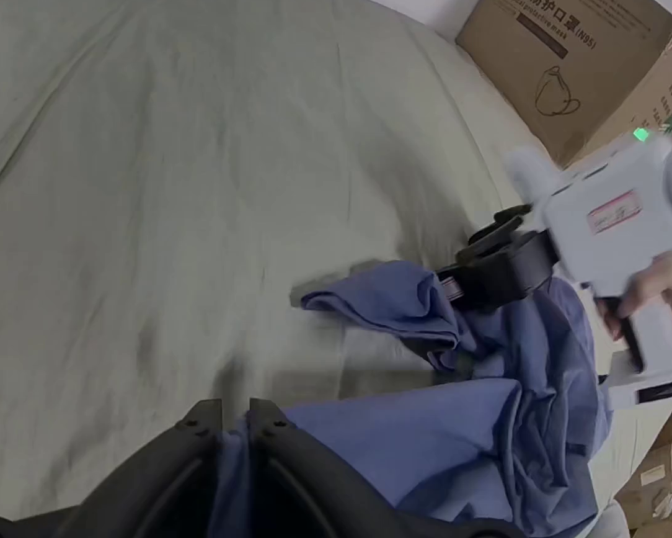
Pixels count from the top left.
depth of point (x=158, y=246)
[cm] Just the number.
18.8
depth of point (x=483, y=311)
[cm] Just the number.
25.0
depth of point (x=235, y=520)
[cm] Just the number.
8.0
